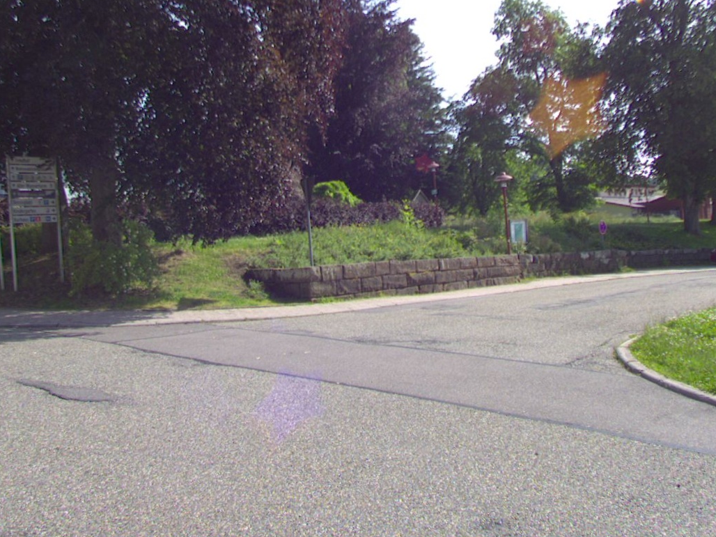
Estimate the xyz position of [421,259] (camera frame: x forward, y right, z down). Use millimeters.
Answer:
(19178, 1720, -239)

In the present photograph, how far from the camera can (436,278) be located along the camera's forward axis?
18602 millimetres

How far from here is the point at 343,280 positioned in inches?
615

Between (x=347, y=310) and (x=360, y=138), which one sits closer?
(x=347, y=310)

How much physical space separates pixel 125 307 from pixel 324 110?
17.3 feet

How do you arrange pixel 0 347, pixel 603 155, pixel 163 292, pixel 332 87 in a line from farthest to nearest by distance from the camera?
pixel 603 155, pixel 163 292, pixel 332 87, pixel 0 347

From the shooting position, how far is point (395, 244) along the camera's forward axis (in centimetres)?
2018

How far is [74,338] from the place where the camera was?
9.97 m

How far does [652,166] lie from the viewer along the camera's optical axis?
140ft

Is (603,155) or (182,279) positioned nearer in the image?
(182,279)

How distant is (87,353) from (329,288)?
723cm

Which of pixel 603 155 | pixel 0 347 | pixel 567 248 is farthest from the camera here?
pixel 603 155

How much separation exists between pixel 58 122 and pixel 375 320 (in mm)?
6089

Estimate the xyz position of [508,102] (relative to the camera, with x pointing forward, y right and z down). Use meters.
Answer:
(67.00, 14.63, -15.64)

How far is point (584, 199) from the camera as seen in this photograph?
68895 millimetres

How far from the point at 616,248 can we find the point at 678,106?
11.0 metres

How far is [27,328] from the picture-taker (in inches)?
439

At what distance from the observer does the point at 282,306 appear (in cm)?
1427

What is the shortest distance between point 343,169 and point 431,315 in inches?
1817

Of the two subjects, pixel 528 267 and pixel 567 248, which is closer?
pixel 528 267

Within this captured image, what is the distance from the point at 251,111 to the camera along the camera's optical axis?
40.7 ft

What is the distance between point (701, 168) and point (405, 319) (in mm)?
36193

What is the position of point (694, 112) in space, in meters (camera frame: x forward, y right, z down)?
(37.30, 17.99, -8.15)
